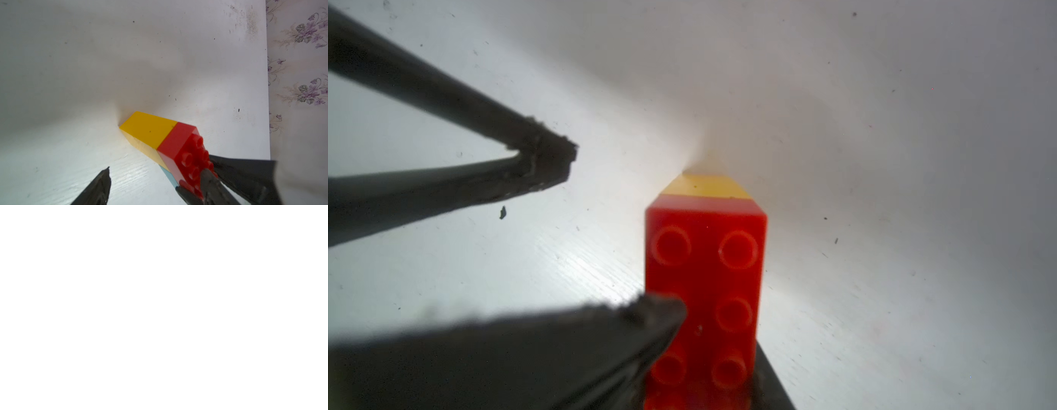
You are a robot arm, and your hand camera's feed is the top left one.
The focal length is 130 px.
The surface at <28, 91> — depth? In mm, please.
113
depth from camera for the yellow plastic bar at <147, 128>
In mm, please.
139
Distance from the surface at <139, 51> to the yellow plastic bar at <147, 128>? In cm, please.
10.7
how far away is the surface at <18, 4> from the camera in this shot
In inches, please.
4.3
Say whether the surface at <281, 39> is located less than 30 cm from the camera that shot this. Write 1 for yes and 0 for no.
0
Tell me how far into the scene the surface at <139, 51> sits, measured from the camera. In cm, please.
18.5
